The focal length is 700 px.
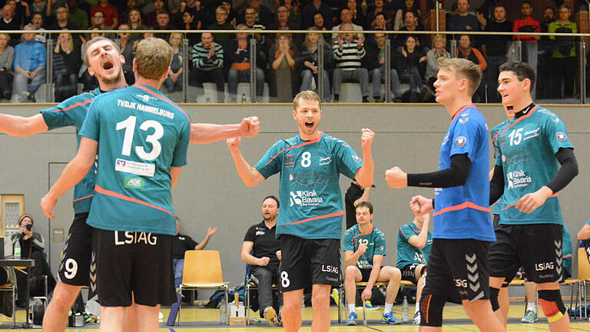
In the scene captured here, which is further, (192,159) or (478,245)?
(192,159)

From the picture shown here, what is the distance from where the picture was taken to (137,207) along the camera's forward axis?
11.8 feet

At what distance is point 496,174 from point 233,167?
7884 millimetres

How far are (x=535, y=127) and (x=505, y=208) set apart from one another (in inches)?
25.5

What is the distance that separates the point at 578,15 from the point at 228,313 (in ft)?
30.8

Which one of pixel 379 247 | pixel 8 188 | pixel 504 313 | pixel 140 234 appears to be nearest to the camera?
pixel 140 234

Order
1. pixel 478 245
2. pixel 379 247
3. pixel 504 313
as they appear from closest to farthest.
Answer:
1. pixel 478 245
2. pixel 504 313
3. pixel 379 247

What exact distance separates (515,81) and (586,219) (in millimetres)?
8841

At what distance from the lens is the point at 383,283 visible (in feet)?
32.4

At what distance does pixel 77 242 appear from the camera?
166 inches

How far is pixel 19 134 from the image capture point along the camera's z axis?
4168mm

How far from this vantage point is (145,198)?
3613mm

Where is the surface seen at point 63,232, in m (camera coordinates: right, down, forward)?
(-4.07, 1.17, 12.28)

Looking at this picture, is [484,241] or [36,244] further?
[36,244]

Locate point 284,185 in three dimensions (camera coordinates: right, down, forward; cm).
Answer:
(-8, 16, 567)

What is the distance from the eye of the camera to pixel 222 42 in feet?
40.4

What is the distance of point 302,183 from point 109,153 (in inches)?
86.6

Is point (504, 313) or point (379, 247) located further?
point (379, 247)

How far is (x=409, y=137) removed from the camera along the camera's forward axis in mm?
13023

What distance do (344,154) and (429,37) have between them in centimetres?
761

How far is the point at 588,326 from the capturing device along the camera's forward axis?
8398 mm

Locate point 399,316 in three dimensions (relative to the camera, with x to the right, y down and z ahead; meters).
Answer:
(1.52, 2.19, 10.18)

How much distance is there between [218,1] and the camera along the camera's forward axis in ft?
46.1
